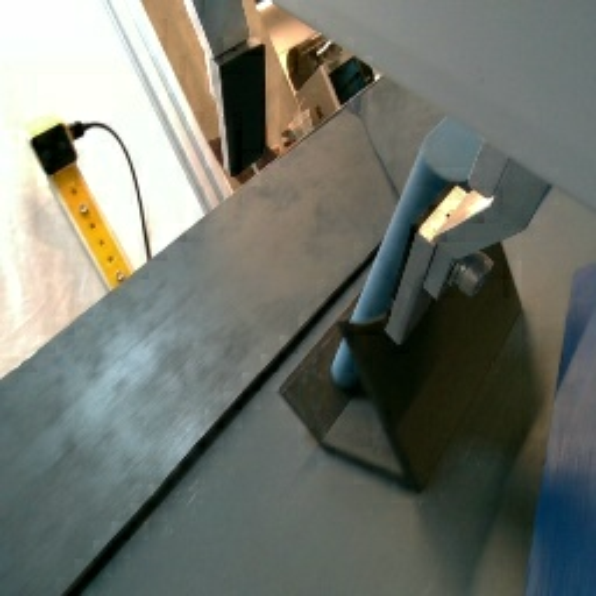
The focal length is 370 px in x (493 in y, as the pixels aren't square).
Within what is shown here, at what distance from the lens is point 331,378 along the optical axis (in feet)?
0.844

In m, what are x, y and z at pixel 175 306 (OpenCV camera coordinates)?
(-0.135, 0.005, 0.427)

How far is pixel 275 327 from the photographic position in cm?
40.8

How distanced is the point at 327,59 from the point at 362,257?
2878mm

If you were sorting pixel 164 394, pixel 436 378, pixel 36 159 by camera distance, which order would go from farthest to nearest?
pixel 36 159, pixel 164 394, pixel 436 378

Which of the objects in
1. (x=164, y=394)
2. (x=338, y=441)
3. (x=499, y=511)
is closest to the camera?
(x=499, y=511)

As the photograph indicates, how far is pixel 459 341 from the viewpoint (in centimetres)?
19.3

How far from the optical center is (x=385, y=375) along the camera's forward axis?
0.165 metres

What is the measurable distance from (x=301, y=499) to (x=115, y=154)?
48.7 cm

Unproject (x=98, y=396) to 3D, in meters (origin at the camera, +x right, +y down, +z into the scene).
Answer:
(-0.197, 0.074, 0.371)

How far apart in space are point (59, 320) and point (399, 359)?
488mm

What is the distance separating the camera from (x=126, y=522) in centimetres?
31.2

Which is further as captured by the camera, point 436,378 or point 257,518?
point 257,518

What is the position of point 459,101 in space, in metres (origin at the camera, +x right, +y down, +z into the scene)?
(0.041, -0.036, 0.088)

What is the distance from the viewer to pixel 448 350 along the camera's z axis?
0.188m

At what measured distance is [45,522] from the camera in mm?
313

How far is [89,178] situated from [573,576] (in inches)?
23.40

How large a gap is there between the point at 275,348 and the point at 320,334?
4.9 cm

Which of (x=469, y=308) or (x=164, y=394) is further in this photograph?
(x=164, y=394)

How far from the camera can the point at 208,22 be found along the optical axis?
0.537ft

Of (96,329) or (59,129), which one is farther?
(59,129)

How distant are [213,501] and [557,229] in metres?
0.298

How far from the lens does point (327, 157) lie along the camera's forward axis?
0.567 metres
